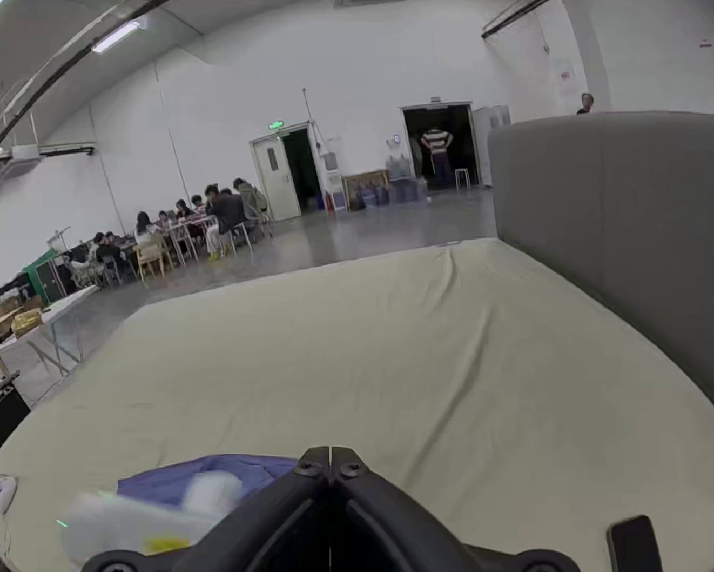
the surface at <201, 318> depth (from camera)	114.5 centimetres.
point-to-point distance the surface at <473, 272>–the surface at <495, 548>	89.6 centimetres.
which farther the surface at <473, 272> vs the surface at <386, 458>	The surface at <473, 272>.
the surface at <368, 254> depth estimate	344.5 centimetres.
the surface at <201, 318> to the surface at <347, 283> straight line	61.3 centimetres.
